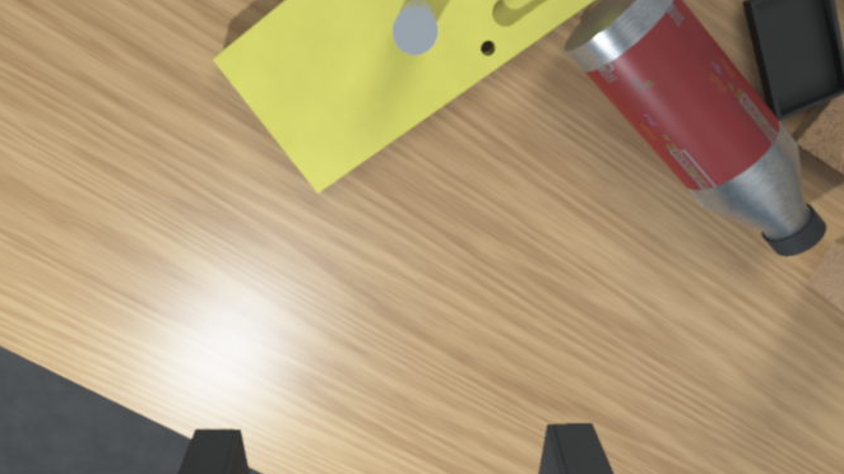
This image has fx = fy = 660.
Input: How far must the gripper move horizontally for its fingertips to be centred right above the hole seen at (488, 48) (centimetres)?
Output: 6 centimeters.
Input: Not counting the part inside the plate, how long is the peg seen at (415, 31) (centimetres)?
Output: 7 centimeters.
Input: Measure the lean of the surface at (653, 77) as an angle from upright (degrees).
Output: 74 deg.
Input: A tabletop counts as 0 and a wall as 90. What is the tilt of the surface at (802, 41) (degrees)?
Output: 0 deg.
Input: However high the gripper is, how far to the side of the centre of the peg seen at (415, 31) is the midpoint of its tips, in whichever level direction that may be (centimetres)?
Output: 6 centimeters.
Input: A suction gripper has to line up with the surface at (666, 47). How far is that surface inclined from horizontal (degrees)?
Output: 9 deg.
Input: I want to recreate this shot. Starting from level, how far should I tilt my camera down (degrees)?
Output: 68 deg.
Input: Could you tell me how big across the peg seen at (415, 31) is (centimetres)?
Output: 2 centimeters.
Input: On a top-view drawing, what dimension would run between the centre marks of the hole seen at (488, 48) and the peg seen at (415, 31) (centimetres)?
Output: 4 centimeters.
